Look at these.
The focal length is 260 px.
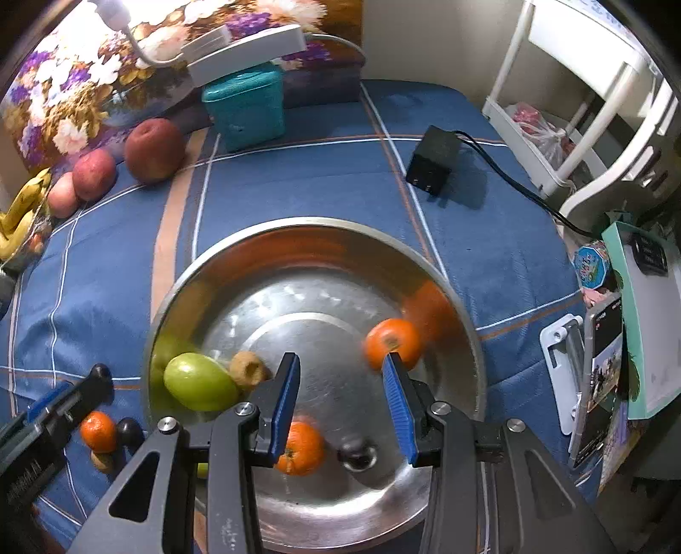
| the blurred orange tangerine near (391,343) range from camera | 15.6 cm |
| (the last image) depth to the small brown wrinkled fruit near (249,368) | 15.6 cm |
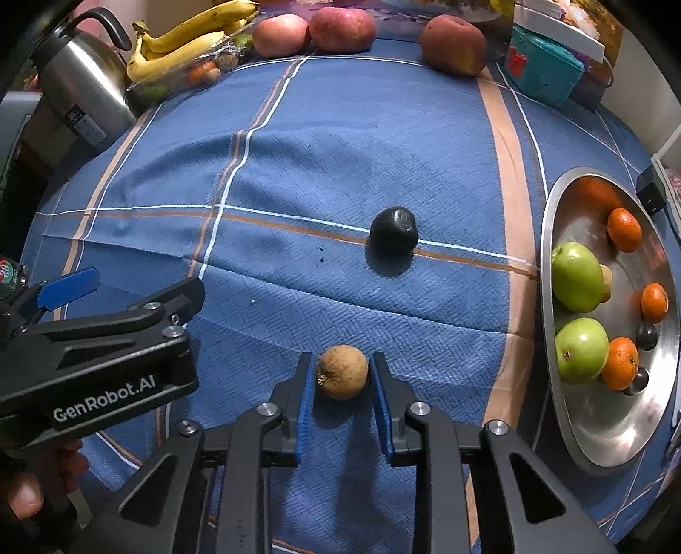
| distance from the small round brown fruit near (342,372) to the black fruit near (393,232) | 7.5 cm |
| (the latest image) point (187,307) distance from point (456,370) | 13.9 cm |
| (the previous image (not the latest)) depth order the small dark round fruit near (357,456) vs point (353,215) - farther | point (353,215) |
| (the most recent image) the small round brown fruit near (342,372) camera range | 11.4 cm |
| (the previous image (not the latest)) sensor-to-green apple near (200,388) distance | 14.1 cm |
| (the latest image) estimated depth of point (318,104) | 18.3 cm |
